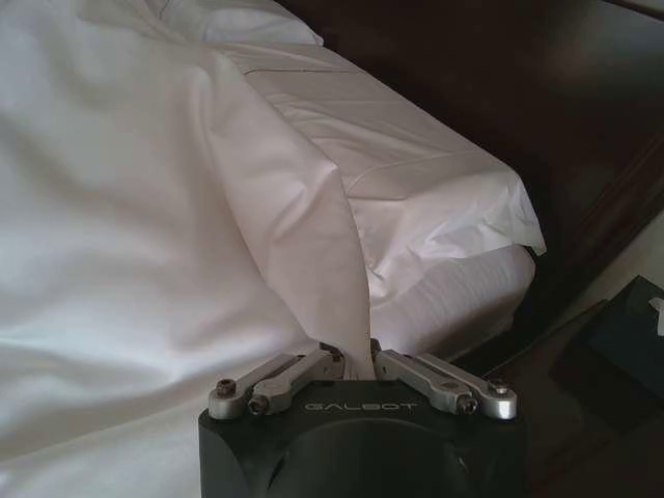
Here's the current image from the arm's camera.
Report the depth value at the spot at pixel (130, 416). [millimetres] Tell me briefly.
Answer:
It's 353 millimeters away.
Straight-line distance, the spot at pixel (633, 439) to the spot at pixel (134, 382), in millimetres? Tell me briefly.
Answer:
~564 millimeters
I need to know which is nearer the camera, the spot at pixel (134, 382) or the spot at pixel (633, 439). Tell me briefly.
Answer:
The closer one is the spot at pixel (134, 382).
